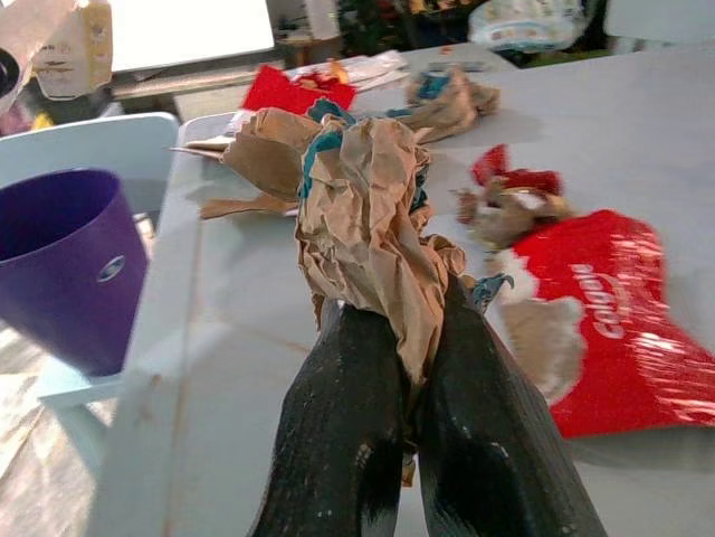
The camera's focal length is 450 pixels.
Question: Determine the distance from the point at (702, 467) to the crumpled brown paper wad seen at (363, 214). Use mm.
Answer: about 172 millimetres

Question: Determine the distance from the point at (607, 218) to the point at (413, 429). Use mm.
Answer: about 203 millimetres

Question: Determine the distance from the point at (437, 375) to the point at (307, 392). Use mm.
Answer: about 18 millimetres

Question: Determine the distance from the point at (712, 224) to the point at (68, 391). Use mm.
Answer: about 959 millimetres

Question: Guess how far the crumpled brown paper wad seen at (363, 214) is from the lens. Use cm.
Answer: about 8.2 centimetres

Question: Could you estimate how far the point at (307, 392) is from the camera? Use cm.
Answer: about 6.1 centimetres

